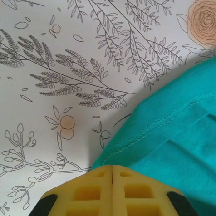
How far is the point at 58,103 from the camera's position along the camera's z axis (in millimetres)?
127

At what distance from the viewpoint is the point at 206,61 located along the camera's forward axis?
0.134 metres

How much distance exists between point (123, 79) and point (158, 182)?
8.1 centimetres

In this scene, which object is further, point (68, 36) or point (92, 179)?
point (68, 36)

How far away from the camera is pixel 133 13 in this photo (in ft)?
0.438

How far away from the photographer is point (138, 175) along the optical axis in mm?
77

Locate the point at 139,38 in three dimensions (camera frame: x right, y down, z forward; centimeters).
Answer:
(2.4, -5.3, 13.4)

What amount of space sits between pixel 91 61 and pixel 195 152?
0.105 m

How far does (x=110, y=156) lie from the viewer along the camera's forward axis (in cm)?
12.1

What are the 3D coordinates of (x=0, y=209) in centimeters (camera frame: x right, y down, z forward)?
(-7.5, 7.1, 12.2)

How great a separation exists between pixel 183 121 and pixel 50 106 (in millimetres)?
96

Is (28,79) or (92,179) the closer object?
(92,179)

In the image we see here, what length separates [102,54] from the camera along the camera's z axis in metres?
0.131

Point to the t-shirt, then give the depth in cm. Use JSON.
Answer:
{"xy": [198, 135], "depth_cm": 13.5}

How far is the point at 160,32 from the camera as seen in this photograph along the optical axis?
0.137 metres

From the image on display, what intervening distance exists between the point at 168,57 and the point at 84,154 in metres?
0.099

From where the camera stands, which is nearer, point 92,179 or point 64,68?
point 92,179

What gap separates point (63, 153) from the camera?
5.03 inches
